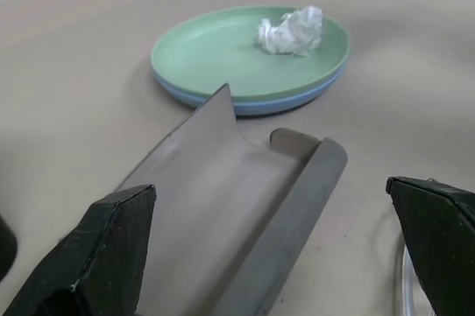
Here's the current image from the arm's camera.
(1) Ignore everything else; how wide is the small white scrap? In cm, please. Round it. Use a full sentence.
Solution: The real width of the small white scrap is roughly 4 cm.
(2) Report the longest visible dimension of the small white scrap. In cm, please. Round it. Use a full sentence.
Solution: In the real world, the longest dimension of the small white scrap is about 7 cm.
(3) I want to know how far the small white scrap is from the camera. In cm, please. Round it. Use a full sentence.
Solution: The distance between the camera and the small white scrap comes out to 35 cm.
